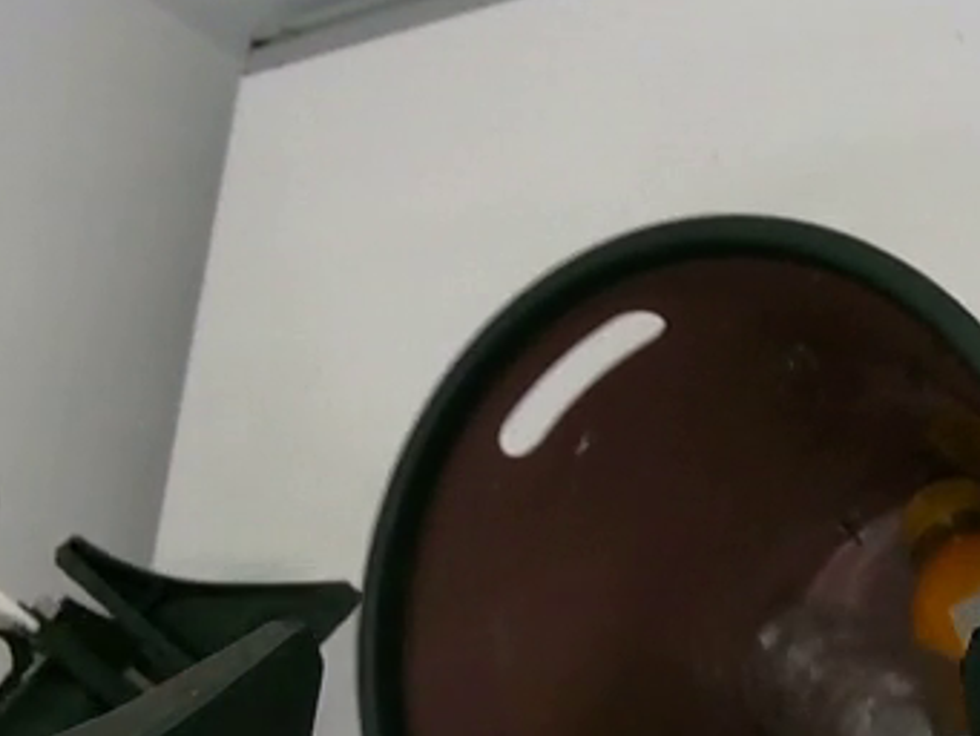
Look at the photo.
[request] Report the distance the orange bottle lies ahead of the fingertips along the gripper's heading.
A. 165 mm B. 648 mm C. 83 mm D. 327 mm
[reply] A
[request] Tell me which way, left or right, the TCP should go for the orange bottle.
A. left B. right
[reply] B
